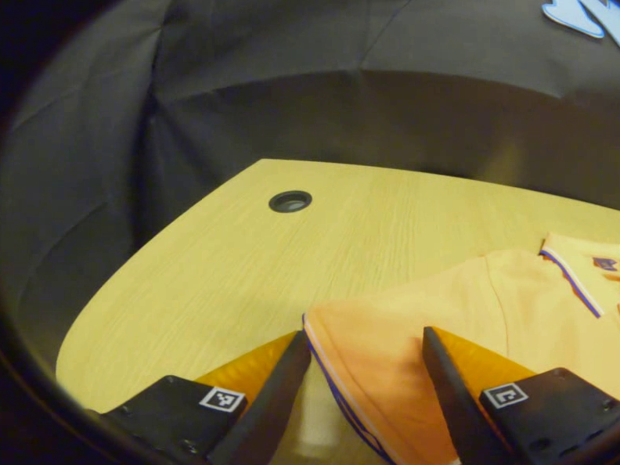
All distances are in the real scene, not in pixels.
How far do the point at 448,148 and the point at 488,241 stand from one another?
0.20 meters

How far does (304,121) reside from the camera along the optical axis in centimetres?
40.1

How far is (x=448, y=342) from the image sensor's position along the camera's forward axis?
0.11 metres

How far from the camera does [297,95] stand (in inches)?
14.67

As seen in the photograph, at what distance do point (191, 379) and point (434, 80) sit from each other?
1.511 feet

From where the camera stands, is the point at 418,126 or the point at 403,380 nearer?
the point at 403,380

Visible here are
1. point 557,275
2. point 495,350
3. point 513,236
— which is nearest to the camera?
point 495,350

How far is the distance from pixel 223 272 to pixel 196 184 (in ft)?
1.67

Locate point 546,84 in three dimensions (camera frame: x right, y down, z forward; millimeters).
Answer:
(324, -252, 173)

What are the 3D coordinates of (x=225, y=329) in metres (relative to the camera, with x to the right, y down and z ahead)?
(-0.066, 0.080, 0.167)

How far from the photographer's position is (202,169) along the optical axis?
588mm

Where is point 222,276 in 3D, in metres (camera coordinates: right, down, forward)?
(-0.080, 0.045, 0.214)

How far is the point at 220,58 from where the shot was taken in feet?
1.27

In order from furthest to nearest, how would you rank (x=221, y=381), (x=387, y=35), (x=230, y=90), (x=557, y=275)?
(x=230, y=90)
(x=387, y=35)
(x=557, y=275)
(x=221, y=381)

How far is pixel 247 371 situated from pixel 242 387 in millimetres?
14

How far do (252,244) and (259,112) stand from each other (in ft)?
1.07

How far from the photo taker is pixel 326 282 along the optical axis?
199mm

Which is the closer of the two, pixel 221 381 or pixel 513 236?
pixel 221 381

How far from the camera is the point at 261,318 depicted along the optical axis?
17.4cm

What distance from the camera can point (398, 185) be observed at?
327 millimetres

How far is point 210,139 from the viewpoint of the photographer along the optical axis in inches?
20.42

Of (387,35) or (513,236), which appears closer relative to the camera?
(513,236)
